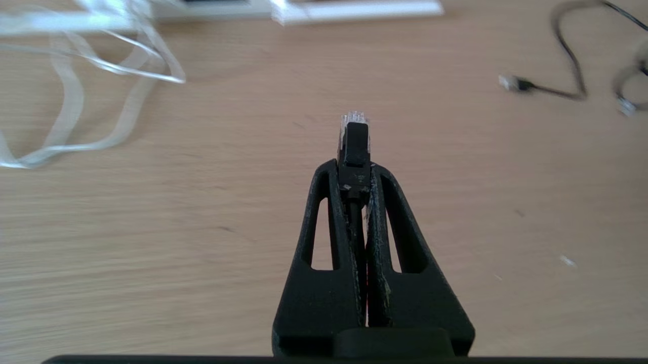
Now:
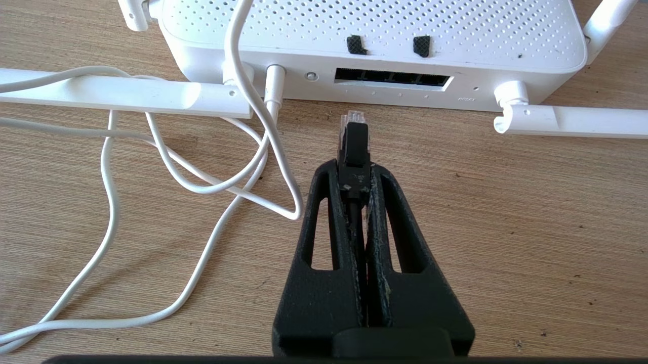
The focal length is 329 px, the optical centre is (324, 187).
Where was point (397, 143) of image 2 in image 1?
[242, 60]
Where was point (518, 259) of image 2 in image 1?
[306, 111]
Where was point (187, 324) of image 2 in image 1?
[141, 155]
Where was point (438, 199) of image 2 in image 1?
[265, 87]
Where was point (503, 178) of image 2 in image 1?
[300, 73]
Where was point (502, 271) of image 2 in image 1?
[298, 117]
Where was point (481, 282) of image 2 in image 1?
[287, 123]
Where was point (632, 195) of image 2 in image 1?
[367, 77]
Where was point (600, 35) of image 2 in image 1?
out of view
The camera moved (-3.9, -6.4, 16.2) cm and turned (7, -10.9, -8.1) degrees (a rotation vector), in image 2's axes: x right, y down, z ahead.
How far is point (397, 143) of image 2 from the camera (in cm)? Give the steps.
Same point in image 1: (242, 60)
Lens distortion: small
Without the rotation = (242, 60) rotated by (-7, 10.9, 8.1) degrees = (323, 101)
Parallax in x = 323 - 397 = -74 px
Pixels from centre = 323 - 324 = -1 px
Depth = (focal length · move right - pixels from centre · move ahead) / parallax = (329 · (-3.9) - (-1) · 16.2) / (-74) = (-1283.1 - (-16.2)) / (-74) = -1266.9 / (-74) = 17.1 cm
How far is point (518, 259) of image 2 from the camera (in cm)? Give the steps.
Same point in image 1: (306, 111)
Lens distortion: small
Without the rotation = (306, 111) rotated by (-7, 10.9, 8.1) degrees = (376, 154)
Parallax in x = 376 - 518 = -142 px
Pixels from centre = 376 - 324 = 52 px
Depth = (focal length · move right - pixels from centre · move ahead) / parallax = (329 · (-3.9) - 52 · 16.2) / (-142) = (-1283.1 - 842.4) / (-142) = -2125.5 / (-142) = 15.0 cm
